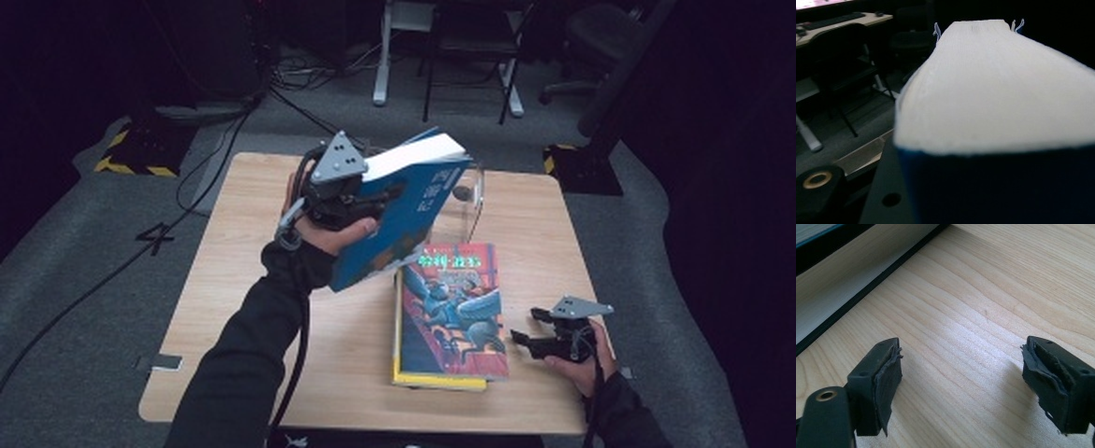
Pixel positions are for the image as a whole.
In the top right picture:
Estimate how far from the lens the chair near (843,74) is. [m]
1.58
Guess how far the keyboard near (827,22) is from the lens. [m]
1.56
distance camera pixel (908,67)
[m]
2.34
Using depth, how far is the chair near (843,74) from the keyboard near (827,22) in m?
0.39
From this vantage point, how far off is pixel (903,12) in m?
2.10
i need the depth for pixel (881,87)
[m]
2.12
